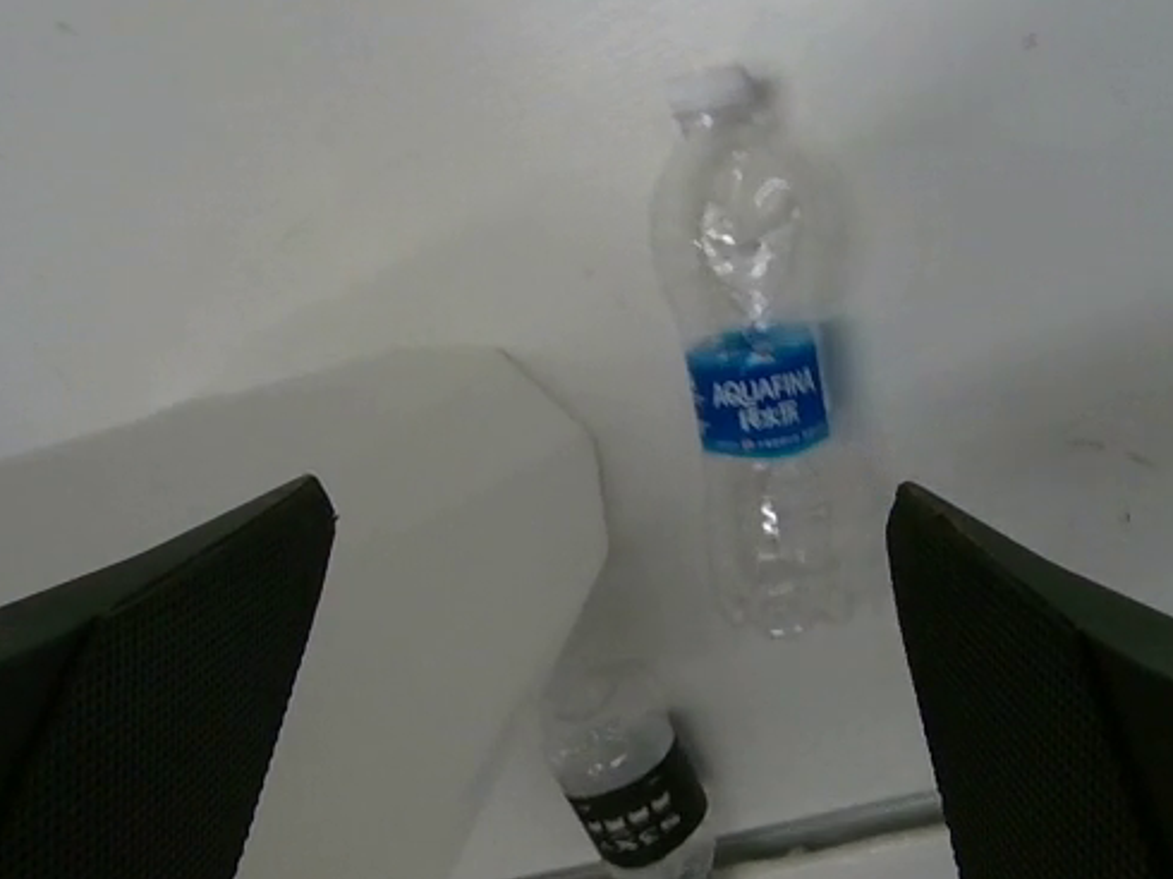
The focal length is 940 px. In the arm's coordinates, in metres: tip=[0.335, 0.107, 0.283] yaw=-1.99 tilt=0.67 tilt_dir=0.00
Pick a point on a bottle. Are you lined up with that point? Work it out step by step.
Bottle: pixel (623, 770)
Where the gripper would land if lowered vertically: (829, 265)
Offset right in the image ≈ -0.076 m
Offset up in the image ≈ -0.235 m
Image right, in the arm's axes = (cos(yaw), sin(yaw)) = (cos(-1.99), sin(-1.99)) = (-0.407, -0.913)
Image up, in the arm's axes = (-sin(yaw), cos(yaw)) = (0.913, -0.407)
Move = offset right × image right + offset up × image up = -0.076 × (-0.407, -0.913) + (-0.235) × (0.913, -0.407) = (-0.184, 0.165) m
Target = tip + move = (0.335, 0.107) + (-0.184, 0.165) = (0.151, 0.272) m
Length of the move = √((-0.184)² + 0.165²) = 0.247 m
Lined up (within 0.02 m)? 0.247 ≥ 0.02, so no
